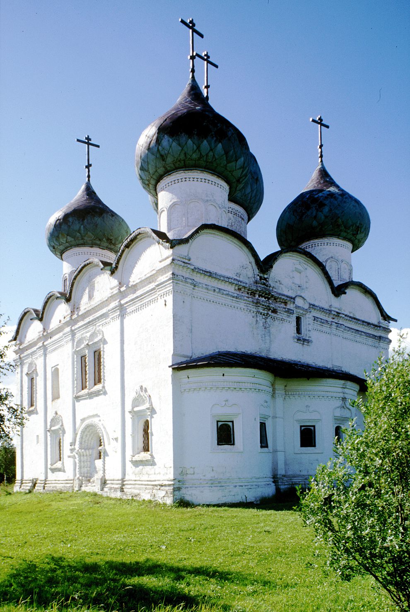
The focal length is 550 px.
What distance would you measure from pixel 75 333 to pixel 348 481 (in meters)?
12.2

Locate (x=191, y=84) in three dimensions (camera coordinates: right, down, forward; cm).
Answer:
(-35, -590, 1467)

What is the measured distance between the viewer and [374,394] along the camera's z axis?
4.39 meters

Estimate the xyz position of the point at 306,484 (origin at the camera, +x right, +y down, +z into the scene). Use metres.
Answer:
(2.28, 4.01, 12.34)

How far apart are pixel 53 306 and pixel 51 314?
27 cm

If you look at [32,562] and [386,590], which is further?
[32,562]

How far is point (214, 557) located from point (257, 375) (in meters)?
5.52

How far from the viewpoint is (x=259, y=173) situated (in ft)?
56.6

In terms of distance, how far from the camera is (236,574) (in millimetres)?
5570

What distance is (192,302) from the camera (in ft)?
38.7

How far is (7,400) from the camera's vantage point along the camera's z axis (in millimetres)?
7859

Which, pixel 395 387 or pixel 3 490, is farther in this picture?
pixel 3 490

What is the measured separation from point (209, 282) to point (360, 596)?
7.96 metres

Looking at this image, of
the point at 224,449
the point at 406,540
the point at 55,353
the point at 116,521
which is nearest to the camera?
the point at 406,540

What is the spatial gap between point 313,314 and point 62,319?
7.44 m

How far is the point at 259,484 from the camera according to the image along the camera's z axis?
440 inches

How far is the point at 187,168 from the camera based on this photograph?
44.7 ft

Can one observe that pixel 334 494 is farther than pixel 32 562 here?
No

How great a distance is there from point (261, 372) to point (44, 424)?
8811 millimetres

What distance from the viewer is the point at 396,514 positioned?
4.05 m

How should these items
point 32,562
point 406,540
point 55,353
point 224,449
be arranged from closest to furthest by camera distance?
point 406,540 → point 32,562 → point 224,449 → point 55,353

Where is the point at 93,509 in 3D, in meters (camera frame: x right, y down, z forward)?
(-2.17, 3.96, 10.73)

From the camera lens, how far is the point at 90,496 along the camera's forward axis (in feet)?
42.1
